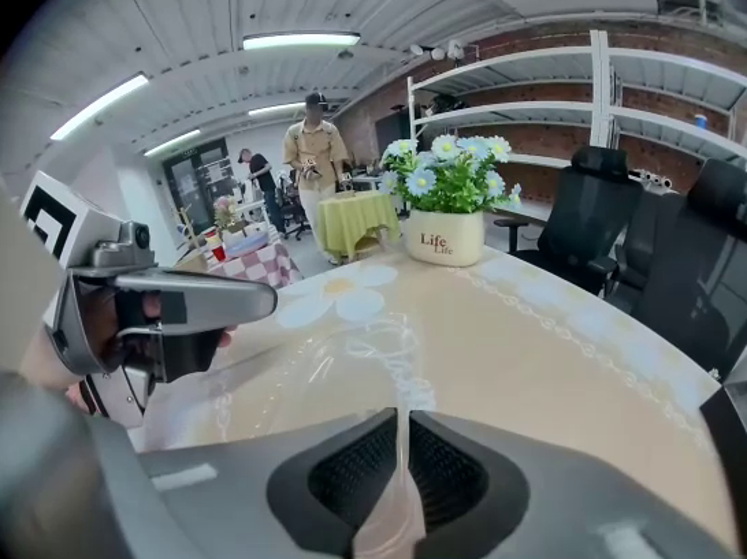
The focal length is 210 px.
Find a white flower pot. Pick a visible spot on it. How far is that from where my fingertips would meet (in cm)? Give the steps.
Where the fingertips would meet: at (392, 405), depth ≈ 10.7 cm
White flower pot: at (435, 238), depth ≈ 28.2 cm
Forward = object depth − fingertip depth = 28.2 − 10.7 = 17.5 cm
Right of the fingertips ≈ 5.0 cm
Down from the fingertips ≈ -15.3 cm
Total distance = √(forward² + right² + down²) = √(17.5² + 5.0² + (-15.3)²) = 23.8 cm
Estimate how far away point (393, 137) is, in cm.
255.4
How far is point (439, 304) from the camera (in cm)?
23.3
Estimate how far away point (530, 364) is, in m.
0.161
